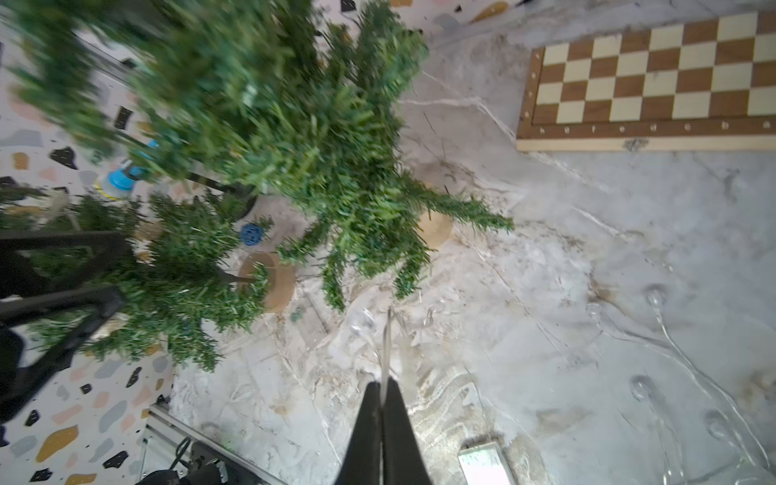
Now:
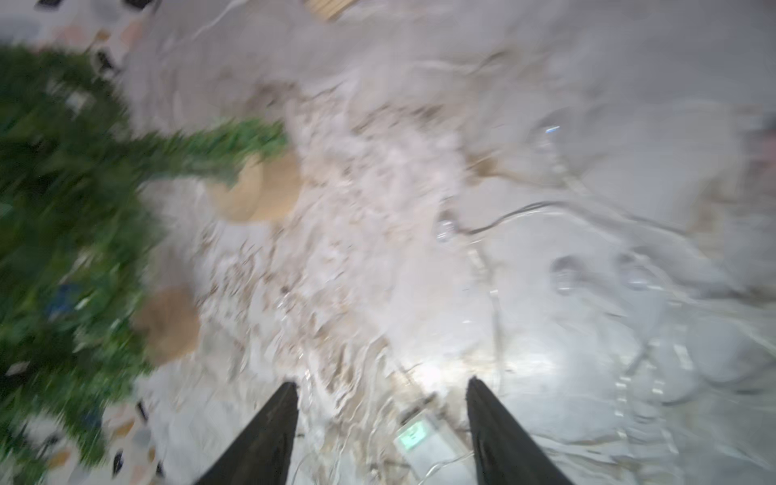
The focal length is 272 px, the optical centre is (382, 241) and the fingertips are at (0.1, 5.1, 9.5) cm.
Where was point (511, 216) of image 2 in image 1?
[611, 332]
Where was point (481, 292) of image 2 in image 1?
[572, 375]
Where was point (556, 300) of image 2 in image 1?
[629, 402]
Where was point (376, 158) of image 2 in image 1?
[520, 250]
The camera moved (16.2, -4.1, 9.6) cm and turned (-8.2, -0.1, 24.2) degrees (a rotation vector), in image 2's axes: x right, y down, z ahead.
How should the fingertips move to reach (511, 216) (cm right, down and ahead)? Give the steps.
Same point in image 1: (611, 332)
Lens distortion: small
With the camera's turn undone = (611, 332) rotated by (8.2, 0.1, -24.2) degrees = (618, 192)
Shift in x = 618 - 511 = 107 px
Pixels from centre = 618 - 382 = 236 px
Depth = (focal length * move right - pixels from centre * move ahead) / shift = (272 * 16.2 - 236 * 9.6) / 107 = (4406.4 - 2265.6) / 107 = 2140.8 / 107 = 20.0 cm
Right of the camera = (x - centre x) * depth / focal length = (511 - 382) * 20.0 / 272 = 9.5 cm
Down from the camera = (y - centre y) * depth / focal length = (216 - 241) * 20.0 / 272 = -1.8 cm
Offset = (right, down, depth) - fingertips = (9.5, -1.8, 20.0) - (0.1, 5.1, 9.5) = (9.4, -6.9, 10.5) cm
Would closing now pinch that exact spot? no
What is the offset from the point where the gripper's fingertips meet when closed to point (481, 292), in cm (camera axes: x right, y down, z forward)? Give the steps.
Same point in image 1: (572, 375)
Lens distortion: small
With the camera's turn undone = (572, 375) rotated by (8.2, 0.1, -24.2) degrees = (595, 246)
Shift in x = 595 - 481 = 114 px
Pixels from centre = 595 - 382 = 213 px
Depth = (focal length * move right - pixels from centre * move ahead) / shift = (272 * 16.2 - 213 * 9.6) / 114 = (4406.4 - 2044.8) / 114 = 2361.6 / 114 = 20.7 cm
Right of the camera: about 7.6 cm
Down from the camera: about 3.7 cm
Offset = (right, down, depth) - fingertips = (7.6, 3.7, 20.7) - (0.1, 5.1, 9.5) = (7.5, -1.4, 11.2) cm
Would closing now pinch that exact spot? no
